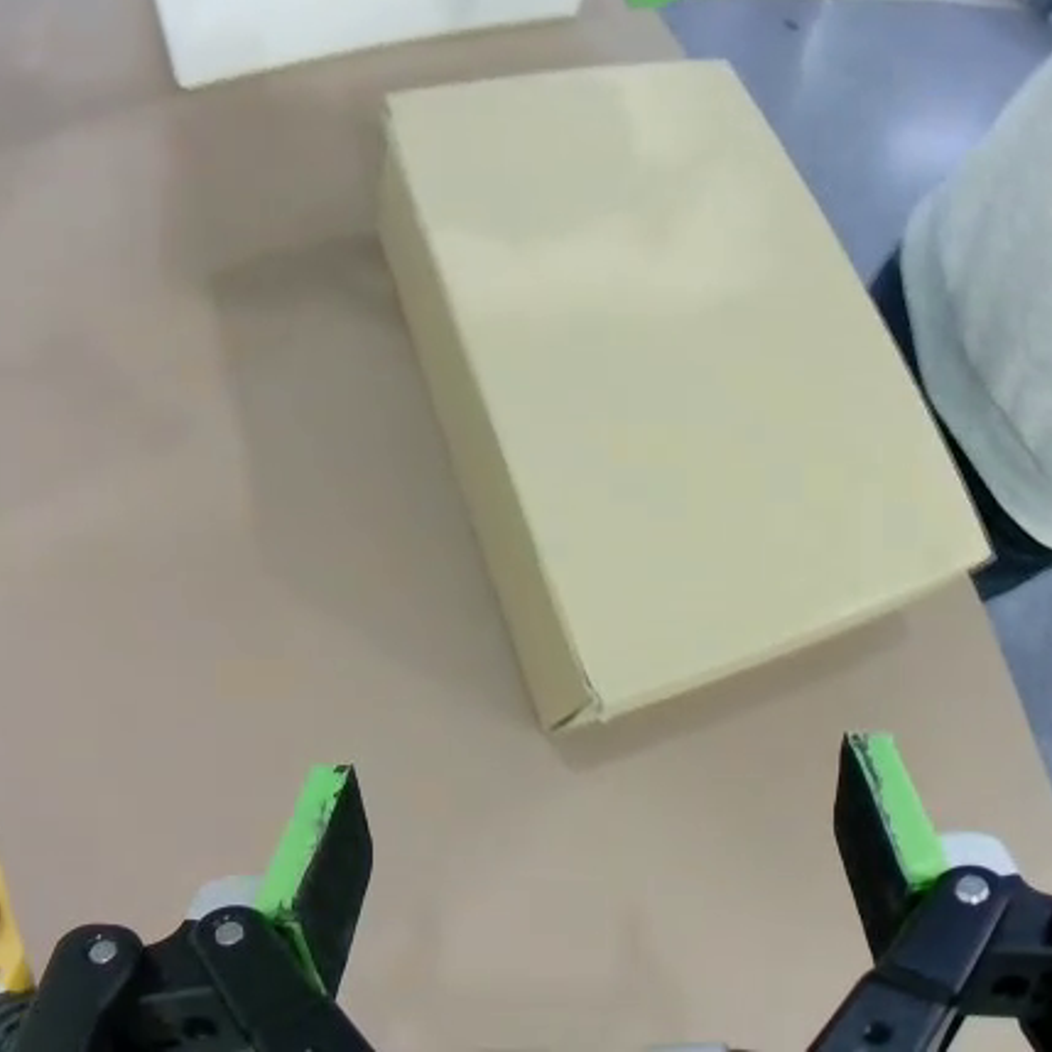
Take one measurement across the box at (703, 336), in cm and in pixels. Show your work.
Actual span ~ 23.5 cm
Edge pixels: (443, 427), (860, 282)
Span in the image = sqrt((860 - 443)**2 + (427 - 282)**2) = 441 px
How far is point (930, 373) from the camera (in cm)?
69.0
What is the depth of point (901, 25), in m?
2.337
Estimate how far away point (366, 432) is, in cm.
50.3
